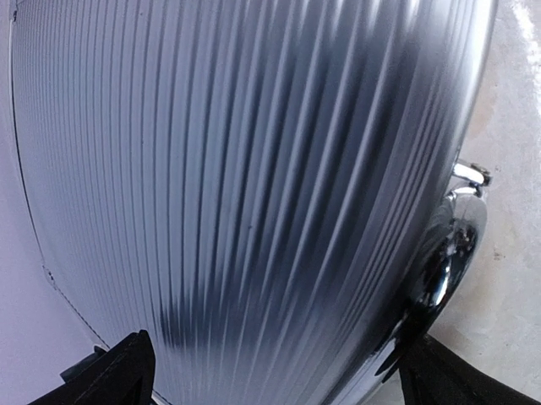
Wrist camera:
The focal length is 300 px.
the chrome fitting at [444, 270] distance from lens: 1.8in
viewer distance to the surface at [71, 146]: 3.5in
